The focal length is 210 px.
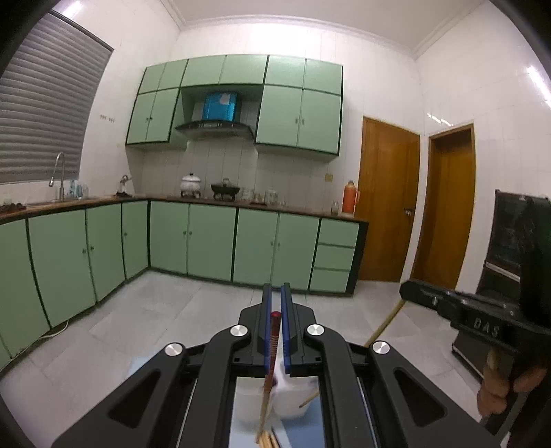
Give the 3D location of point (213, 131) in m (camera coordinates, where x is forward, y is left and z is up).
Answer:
(1.913, 0.638, 1.049)

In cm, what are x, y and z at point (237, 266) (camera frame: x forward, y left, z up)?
(195.4, 36.1, -30.3)

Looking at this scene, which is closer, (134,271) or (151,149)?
(134,271)

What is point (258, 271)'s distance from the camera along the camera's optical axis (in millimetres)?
1956

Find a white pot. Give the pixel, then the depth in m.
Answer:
(190, 181), 2.020 m

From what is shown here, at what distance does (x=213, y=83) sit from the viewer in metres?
1.699

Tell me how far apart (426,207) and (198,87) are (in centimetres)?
305.0

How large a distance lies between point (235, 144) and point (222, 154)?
19.9 centimetres

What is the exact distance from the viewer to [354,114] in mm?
2142

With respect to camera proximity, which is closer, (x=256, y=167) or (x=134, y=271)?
(x=134, y=271)

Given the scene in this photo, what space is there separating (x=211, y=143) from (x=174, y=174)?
59.7cm

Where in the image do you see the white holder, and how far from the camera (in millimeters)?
[293,400], 283 millimeters

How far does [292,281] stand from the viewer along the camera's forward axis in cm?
196.7

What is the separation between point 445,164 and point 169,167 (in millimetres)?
3489

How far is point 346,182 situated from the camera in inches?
91.13

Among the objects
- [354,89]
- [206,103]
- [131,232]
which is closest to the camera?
[131,232]

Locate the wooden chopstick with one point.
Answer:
(384, 324)

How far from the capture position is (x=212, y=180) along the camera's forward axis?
91.88 inches

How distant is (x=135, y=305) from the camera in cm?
132.3

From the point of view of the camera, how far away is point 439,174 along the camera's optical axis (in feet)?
6.758
